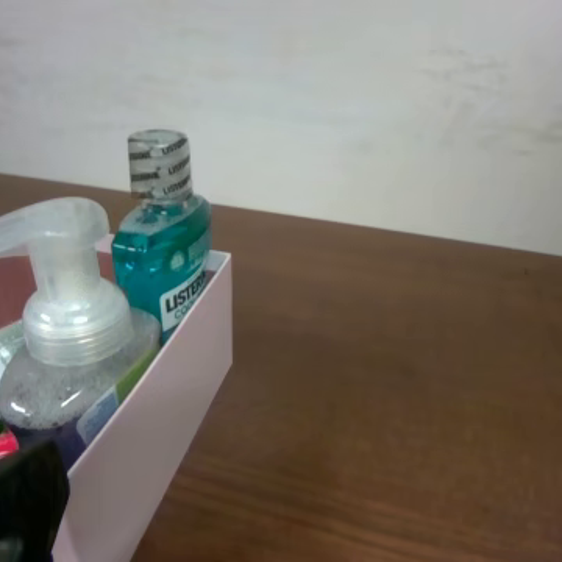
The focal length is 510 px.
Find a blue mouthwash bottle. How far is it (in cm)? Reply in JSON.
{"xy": [161, 244], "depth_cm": 26.6}
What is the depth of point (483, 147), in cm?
55.5
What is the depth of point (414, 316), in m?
0.456
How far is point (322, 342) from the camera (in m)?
0.411
